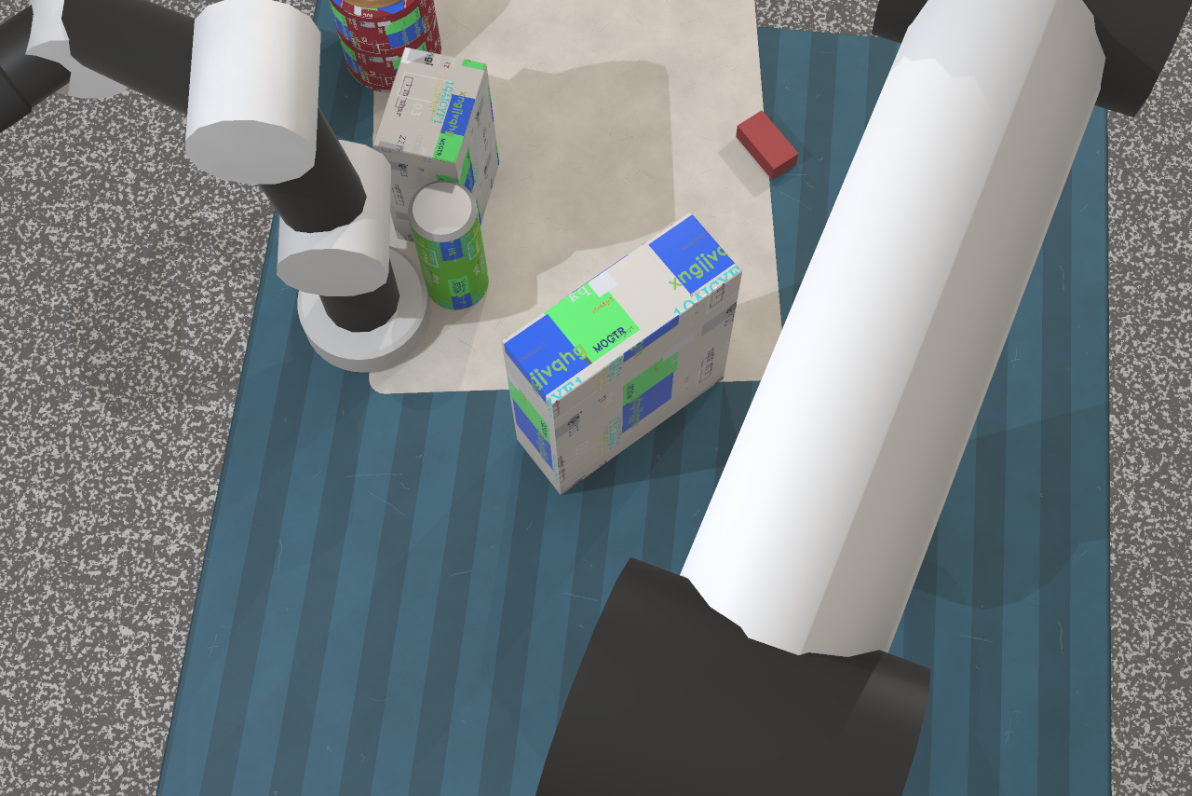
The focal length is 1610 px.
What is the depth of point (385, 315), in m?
1.293
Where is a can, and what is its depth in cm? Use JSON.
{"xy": [449, 243], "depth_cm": 122.8}
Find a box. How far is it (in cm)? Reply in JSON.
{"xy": [622, 351], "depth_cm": 111.1}
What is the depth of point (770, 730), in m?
0.556
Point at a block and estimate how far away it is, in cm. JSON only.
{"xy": [766, 144], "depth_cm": 137.9}
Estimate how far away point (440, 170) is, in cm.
123.4
